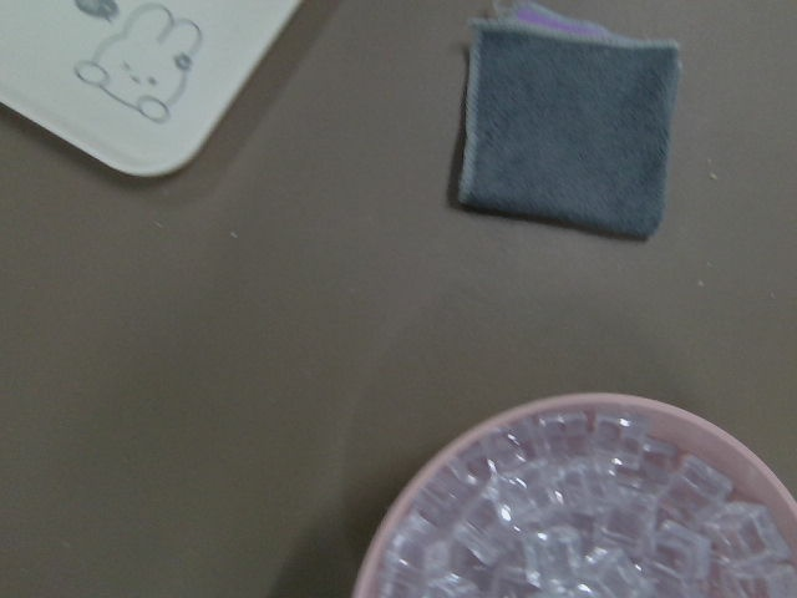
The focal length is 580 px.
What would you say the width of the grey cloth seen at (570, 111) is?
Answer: ~12.2 centimeters
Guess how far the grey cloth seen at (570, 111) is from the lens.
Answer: ~34.5 centimeters
